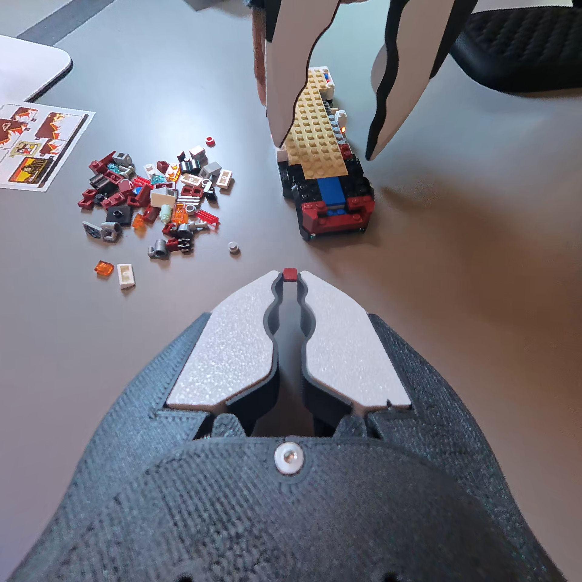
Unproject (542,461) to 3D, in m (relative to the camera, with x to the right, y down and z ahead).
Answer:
(0.131, 0.089, 0.127)

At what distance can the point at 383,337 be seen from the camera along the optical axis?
0.09 m

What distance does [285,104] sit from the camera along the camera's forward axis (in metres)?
0.15

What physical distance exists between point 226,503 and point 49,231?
22.5 centimetres

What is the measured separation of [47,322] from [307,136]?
0.22m

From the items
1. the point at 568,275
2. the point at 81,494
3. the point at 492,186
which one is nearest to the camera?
the point at 81,494

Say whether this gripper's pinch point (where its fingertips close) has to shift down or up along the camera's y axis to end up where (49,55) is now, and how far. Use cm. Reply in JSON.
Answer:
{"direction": "up", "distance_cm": 23.7}

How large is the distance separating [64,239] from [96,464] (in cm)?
18.7

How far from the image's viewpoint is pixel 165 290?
0.528ft

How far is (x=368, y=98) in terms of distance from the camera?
0.24m

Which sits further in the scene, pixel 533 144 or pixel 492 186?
pixel 533 144

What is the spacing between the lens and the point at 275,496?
1.75 inches

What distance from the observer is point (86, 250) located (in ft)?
0.56

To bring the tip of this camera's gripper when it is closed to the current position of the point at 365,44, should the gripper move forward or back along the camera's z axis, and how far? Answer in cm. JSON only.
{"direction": "forward", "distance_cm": 14.0}

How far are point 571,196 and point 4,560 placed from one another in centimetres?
41.6

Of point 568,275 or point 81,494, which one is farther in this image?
point 568,275

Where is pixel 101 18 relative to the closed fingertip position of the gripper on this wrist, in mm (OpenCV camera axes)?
(-228, -320, 150)

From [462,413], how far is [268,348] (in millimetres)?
56

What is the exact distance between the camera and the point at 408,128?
0.23 m

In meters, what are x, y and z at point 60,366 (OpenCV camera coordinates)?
(-0.133, 0.043, 0.141)

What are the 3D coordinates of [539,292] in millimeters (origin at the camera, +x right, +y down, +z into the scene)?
(168, 1, 166)

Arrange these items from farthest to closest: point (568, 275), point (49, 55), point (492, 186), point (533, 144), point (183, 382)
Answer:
point (49, 55)
point (533, 144)
point (492, 186)
point (568, 275)
point (183, 382)

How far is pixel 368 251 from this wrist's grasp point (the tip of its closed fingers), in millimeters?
68

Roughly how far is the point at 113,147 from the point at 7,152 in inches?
3.30

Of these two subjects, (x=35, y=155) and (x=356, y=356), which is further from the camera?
(x=35, y=155)

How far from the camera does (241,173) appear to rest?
0.666 ft

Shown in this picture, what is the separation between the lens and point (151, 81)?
248 millimetres
